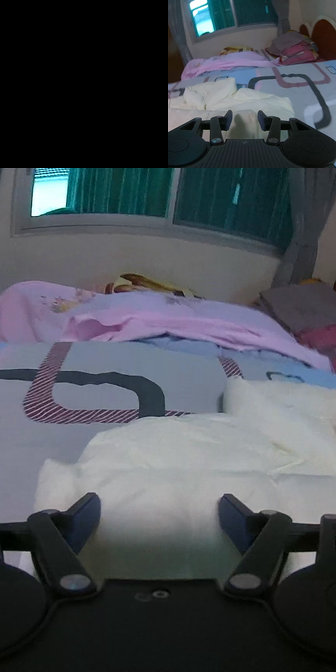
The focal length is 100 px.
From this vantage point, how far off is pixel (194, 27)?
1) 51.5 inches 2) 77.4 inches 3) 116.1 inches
1
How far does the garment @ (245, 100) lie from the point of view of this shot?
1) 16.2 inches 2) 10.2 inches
2
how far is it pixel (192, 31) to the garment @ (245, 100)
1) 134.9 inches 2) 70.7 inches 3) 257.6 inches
2
